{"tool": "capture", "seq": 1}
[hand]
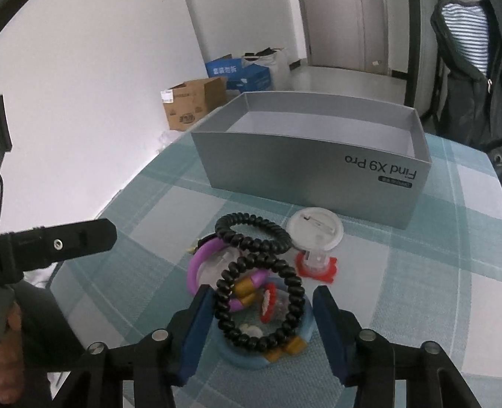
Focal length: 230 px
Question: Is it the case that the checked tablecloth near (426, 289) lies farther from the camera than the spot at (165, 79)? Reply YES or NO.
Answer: NO.

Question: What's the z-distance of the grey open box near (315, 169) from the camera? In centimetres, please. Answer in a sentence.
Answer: It's roughly 15.1 centimetres from the lens.

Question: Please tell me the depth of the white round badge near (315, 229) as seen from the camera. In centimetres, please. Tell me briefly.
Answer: About 16.0 centimetres from the camera.

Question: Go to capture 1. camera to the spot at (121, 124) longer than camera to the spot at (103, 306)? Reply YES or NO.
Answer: YES.

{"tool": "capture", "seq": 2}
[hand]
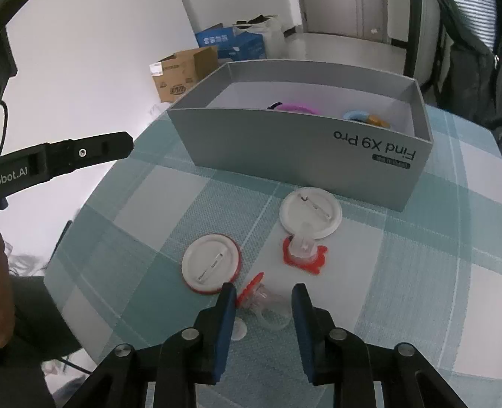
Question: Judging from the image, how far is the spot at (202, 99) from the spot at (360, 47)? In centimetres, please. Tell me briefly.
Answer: Just about 195.3 centimetres.

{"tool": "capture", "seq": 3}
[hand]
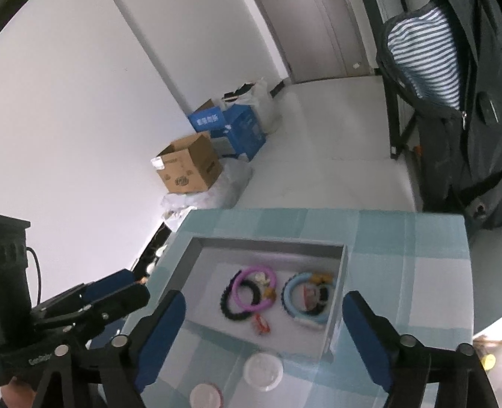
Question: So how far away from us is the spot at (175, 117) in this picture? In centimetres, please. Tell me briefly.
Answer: 117.0 centimetres.

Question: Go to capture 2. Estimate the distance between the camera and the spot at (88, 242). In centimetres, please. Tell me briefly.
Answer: Approximately 18.5 centimetres.

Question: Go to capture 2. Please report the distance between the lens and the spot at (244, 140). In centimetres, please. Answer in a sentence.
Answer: That's 15.3 centimetres.

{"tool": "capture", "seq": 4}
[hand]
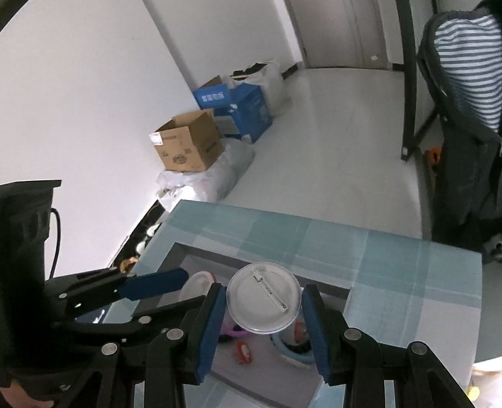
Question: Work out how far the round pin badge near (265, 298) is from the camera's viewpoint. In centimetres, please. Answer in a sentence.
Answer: The depth is 11.5 centimetres.

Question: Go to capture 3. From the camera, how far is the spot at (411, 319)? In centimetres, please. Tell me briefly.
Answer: Depth: 15.1 centimetres.

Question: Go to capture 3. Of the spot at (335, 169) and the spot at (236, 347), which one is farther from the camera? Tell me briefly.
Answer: Probably the spot at (335, 169).

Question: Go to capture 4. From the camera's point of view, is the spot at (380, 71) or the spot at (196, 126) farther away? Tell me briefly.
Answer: the spot at (380, 71)

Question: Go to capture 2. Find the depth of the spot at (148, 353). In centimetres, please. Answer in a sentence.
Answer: I'd say 6.6 centimetres.

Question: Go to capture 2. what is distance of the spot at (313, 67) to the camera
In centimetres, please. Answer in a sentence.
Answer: I'd estimate 17.3 centimetres.

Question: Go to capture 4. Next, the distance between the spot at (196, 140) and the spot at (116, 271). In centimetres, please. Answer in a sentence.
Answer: It comes to 78.7 centimetres.

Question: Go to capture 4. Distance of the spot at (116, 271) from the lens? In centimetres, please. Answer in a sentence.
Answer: That's 17.0 centimetres.

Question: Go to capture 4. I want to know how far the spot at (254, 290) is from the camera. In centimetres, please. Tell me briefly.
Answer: 11.9 centimetres.

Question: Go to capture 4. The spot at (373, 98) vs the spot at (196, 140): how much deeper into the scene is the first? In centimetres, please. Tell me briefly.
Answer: 36.3 centimetres more distance.

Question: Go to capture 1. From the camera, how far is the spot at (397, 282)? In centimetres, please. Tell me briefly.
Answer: 11.8 centimetres or so.

